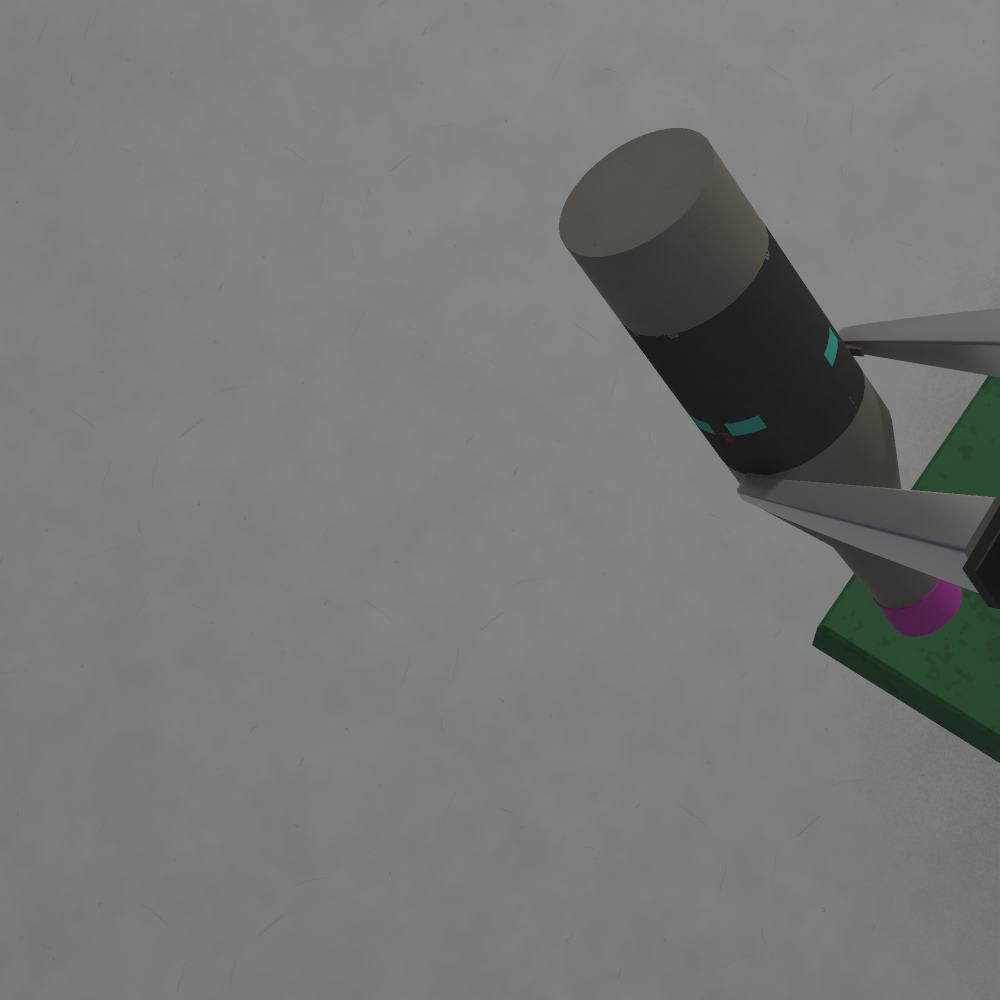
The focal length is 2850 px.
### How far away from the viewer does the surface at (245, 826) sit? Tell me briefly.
Somewhere near 2.18 meters.

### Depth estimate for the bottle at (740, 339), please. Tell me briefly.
0.97 meters.

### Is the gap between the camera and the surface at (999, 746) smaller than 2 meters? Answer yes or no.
yes

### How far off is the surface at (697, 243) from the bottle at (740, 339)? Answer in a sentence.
I get 0.04 meters.

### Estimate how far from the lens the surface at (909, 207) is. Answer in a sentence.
The camera is 2.37 meters from the surface at (909, 207).

